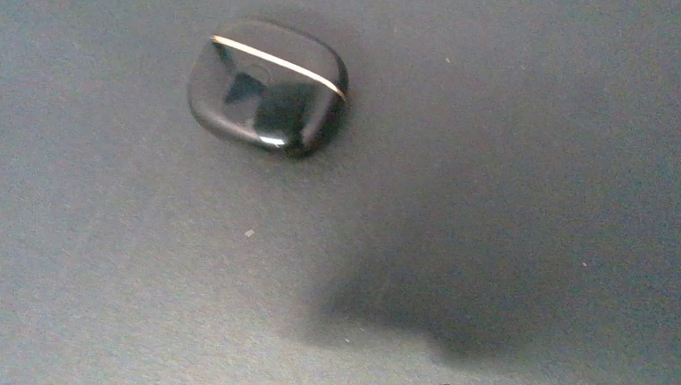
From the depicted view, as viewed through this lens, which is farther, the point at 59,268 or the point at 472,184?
the point at 59,268

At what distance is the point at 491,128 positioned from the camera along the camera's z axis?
0.428ft

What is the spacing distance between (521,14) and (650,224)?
0.268 ft

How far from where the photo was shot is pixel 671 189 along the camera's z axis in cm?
11.9

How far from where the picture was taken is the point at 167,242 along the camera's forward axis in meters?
0.145

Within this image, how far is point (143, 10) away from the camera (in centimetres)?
16.2

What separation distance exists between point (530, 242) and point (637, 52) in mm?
73

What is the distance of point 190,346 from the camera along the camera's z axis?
0.138m

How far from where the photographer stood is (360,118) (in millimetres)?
139

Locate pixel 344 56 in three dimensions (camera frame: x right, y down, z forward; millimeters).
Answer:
(1, -51, 144)

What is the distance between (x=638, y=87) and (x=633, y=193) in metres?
0.035

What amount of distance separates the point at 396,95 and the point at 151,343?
0.129 metres

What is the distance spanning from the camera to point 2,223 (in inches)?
6.26

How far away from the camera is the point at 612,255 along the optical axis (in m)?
0.119

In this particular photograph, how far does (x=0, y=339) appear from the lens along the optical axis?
15.1 centimetres

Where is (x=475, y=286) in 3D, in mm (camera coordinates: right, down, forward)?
(44, 31, 124)

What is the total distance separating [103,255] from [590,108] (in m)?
0.187

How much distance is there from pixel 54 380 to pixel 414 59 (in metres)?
0.185

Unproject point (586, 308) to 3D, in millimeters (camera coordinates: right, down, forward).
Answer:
(77, 36, 118)

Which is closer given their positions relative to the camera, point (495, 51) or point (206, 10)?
point (495, 51)

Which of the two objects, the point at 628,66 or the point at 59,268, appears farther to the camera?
the point at 59,268
